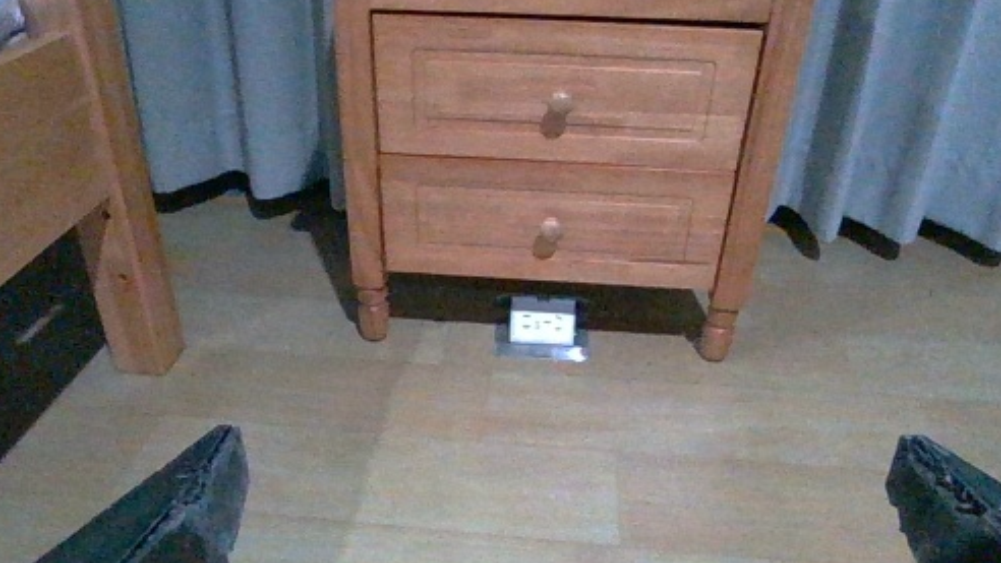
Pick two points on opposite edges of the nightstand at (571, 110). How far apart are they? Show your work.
Physical size ~ 43.2 cm
Opposite edges: (340, 97), (787, 123)
Size in pixels = sqrt((787 - 340)**2 + (123 - 97)**2) = 448 px
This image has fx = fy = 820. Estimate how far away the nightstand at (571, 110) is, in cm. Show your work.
Depth = focal length * physical size / size in pixels = 820 * 43.2 / 448 = 79.1 cm
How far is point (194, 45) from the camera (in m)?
1.135
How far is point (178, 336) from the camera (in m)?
0.939
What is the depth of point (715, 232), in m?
0.857
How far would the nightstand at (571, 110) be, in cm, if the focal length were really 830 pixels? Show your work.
Depth = focal length * physical size / size in pixels = 830 * 43.2 / 448 = 80.0 cm
